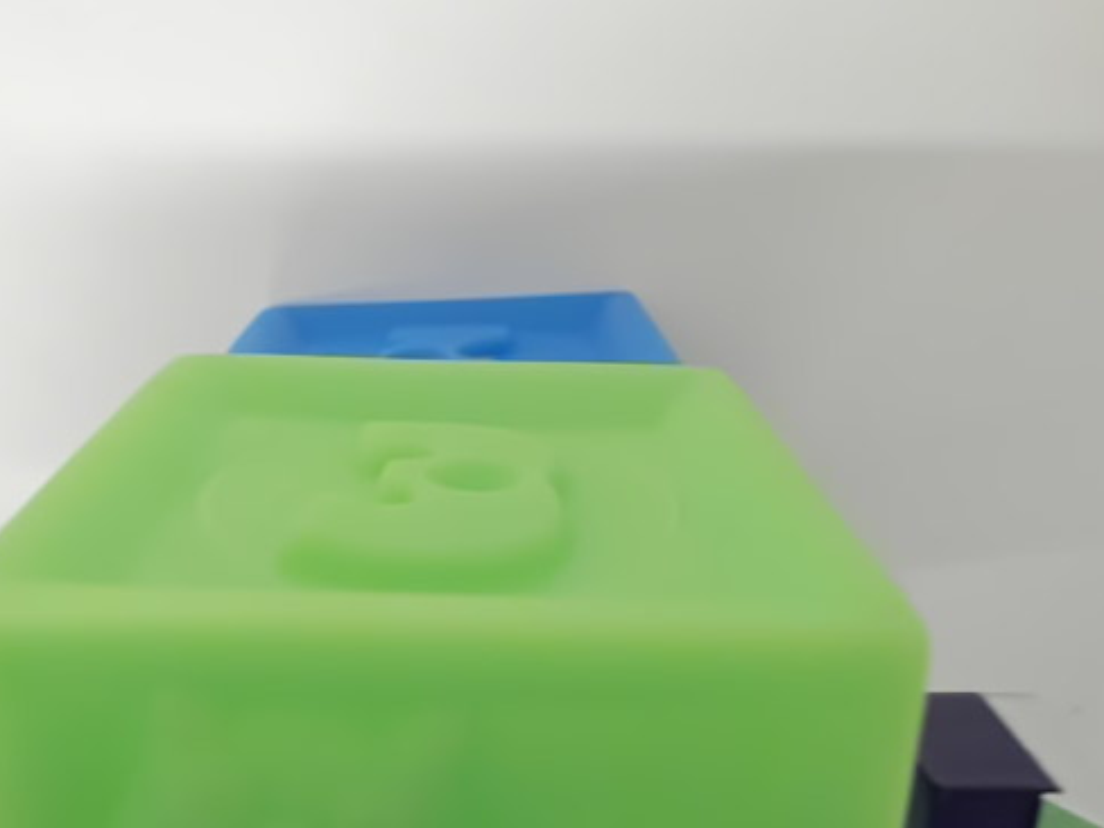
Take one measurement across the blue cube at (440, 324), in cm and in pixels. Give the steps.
Actual span ~ 5.6 cm
Opposite edges: (252, 321), (657, 328)
Span in pixels = sqrt((657 - 252)**2 + (328 - 321)**2) = 405 px
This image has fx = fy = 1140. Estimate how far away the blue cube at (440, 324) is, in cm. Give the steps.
Depth = focal length * actual span / span in pixels = 1140 * 5.6 / 405 = 15.8 cm
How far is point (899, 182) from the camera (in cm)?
16.1
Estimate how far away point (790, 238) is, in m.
0.16
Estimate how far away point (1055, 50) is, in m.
0.16
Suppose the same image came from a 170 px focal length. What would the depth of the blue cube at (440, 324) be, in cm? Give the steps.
Depth = focal length * actual span / span in pixels = 170 * 5.6 / 405 = 2.4 cm
